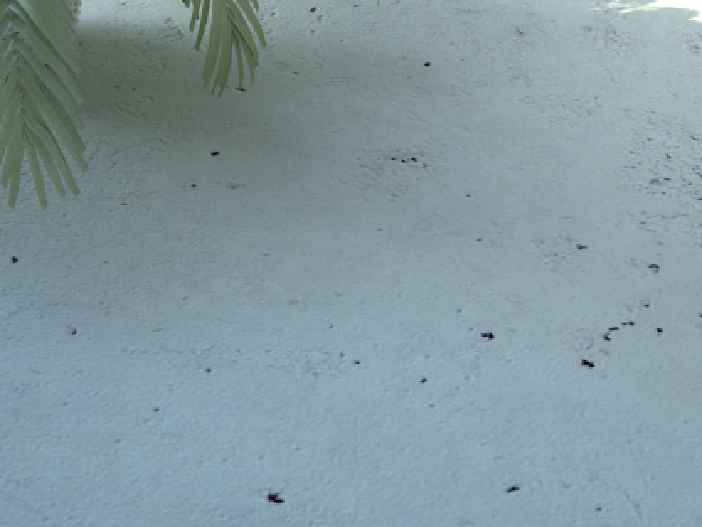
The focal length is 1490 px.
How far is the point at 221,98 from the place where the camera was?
215 cm

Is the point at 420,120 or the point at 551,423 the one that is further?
the point at 420,120

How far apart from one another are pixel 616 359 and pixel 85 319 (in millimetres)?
600

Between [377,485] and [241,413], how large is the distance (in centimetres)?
18

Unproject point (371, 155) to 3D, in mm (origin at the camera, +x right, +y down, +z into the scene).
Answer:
(28, -145, 2007)

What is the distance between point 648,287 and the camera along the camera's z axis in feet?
5.71

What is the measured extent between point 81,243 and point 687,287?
73 cm

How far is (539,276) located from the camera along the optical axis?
5.79 feet

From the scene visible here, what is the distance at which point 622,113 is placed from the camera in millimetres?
2085

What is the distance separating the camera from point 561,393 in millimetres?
1586

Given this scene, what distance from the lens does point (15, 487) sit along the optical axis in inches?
59.1

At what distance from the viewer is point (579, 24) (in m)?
2.33

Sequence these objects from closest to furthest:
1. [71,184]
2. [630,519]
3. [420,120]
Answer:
1. [630,519]
2. [71,184]
3. [420,120]

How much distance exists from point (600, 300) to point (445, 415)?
272mm

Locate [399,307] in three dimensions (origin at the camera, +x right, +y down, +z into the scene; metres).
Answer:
(0.06, 0.05, 1.72)

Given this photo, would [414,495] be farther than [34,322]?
No

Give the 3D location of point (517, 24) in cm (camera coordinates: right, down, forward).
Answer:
(26, -38, 233)

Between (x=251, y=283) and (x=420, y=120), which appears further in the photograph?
(x=420, y=120)

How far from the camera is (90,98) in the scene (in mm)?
2157

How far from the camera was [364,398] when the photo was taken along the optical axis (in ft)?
5.23

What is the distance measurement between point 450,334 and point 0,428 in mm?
487

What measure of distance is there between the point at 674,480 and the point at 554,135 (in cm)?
69

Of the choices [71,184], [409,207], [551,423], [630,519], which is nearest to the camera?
[630,519]
